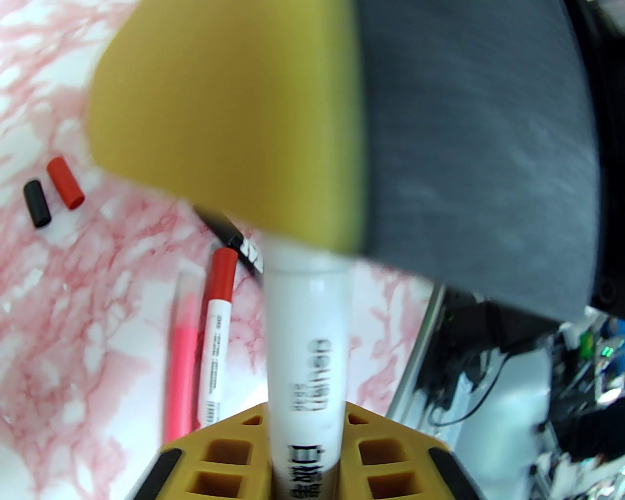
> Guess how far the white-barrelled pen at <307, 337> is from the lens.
I'd say 2.3 in.
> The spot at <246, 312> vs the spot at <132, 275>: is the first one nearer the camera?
No
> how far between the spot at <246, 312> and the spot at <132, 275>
roughly 3.4 in
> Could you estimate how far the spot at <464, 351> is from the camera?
It's roughly 13.8 in from the lens.
